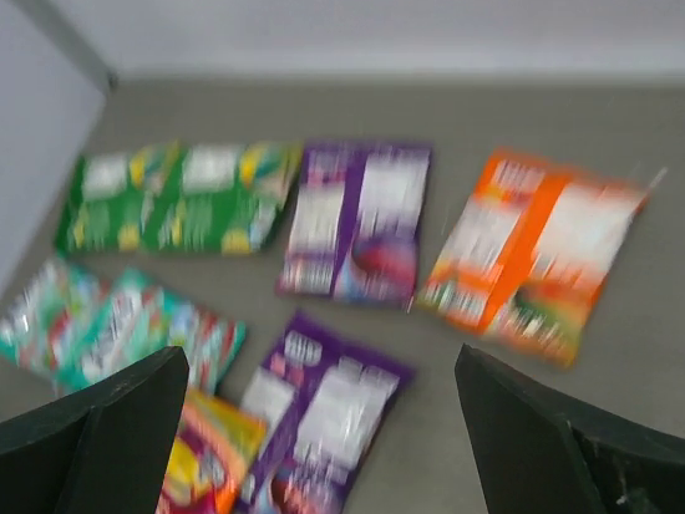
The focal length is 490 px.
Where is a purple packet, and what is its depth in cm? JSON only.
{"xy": [324, 388], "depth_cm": 40.6}
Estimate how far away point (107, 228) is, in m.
0.58
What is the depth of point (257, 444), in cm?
40.3
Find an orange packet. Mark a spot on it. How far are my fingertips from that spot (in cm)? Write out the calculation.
Where the fingertips would meet: at (319, 359), depth ≈ 14.9 cm
Orange packet: at (517, 276), depth ≈ 39.2 cm
Forward = object depth − fingertip depth = 39.2 − 14.9 = 24.3 cm
Right of the fingertips ≈ 15.5 cm
Down from the fingertips ≈ -3.7 cm
Total distance = √(forward² + right² + down²) = √(24.3² + 15.5² + (-3.7)²) = 29.1 cm
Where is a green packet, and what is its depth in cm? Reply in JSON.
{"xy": [222, 202], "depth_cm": 52.3}
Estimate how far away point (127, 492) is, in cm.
10.7
